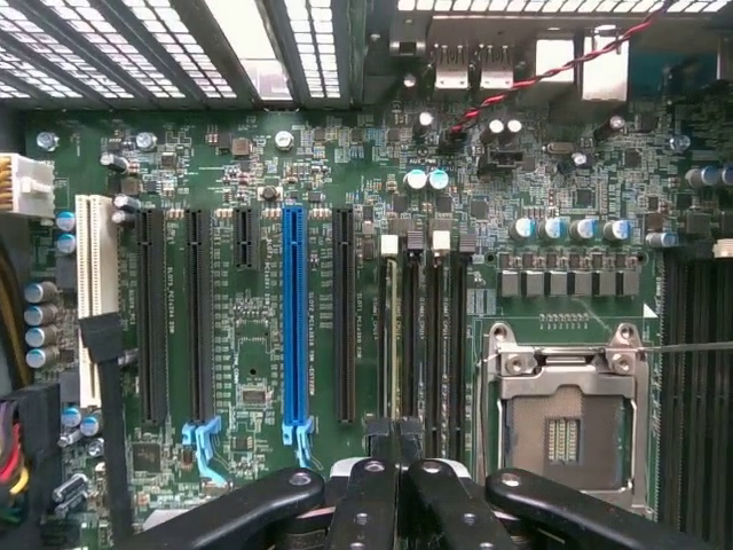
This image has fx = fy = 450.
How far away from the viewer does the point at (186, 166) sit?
roughly 19.2 centimetres

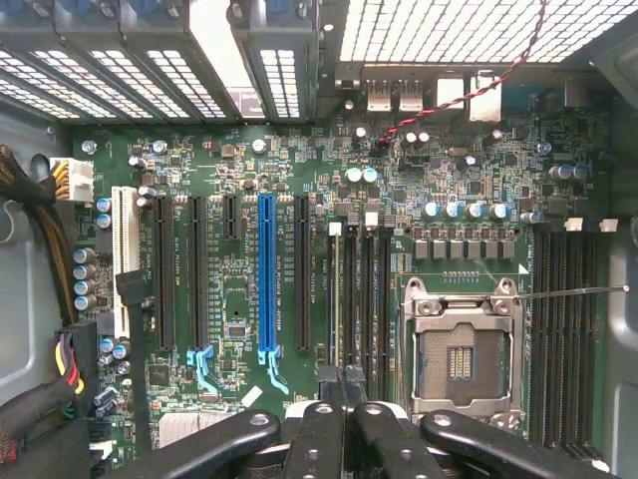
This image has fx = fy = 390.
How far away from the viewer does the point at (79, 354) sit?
roughly 21.6 centimetres

